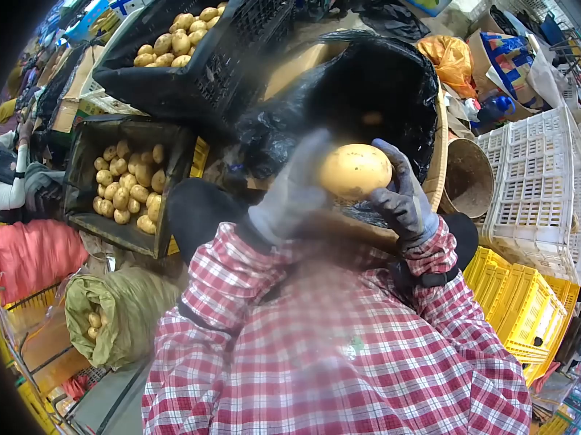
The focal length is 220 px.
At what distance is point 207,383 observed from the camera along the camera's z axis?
0.16 meters

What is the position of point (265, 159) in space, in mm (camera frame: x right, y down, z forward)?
(-47, -108, 404)

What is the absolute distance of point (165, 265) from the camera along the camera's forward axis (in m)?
0.77

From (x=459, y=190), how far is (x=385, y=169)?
66.5 centimetres

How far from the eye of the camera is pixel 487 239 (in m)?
0.49

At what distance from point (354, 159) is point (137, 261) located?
891mm

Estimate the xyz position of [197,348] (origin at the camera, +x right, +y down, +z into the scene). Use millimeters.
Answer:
(-113, 151, 214)

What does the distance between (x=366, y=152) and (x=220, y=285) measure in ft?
0.81

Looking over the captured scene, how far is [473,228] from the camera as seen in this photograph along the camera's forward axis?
1.184ft

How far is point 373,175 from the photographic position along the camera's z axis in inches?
10.14

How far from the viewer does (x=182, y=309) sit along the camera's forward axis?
270mm

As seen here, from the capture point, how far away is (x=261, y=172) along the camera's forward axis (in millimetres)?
415

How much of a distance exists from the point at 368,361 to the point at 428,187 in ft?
1.33

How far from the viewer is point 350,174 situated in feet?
0.84

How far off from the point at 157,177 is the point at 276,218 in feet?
2.15

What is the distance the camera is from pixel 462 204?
63.3 cm

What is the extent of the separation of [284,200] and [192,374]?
0.744ft

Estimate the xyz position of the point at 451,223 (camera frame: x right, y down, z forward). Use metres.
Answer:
(0.321, 0.009, 0.364)
